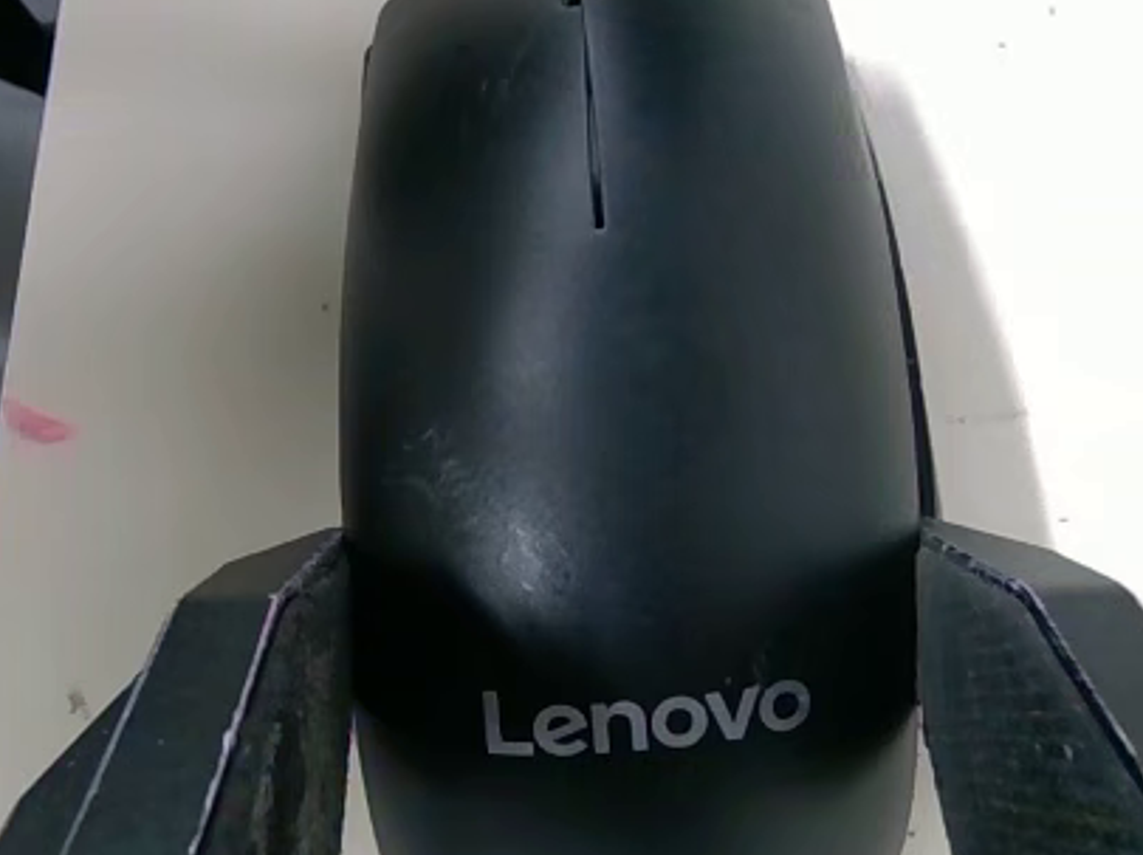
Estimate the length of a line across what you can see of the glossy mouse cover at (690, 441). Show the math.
True size ≈ 5.2 cm
Edge pixels: (342, 441), (915, 441)
Size in pixels = 915 − 342 = 573 px
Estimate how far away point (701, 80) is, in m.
0.10
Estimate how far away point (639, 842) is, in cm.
8.6
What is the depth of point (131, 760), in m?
0.06
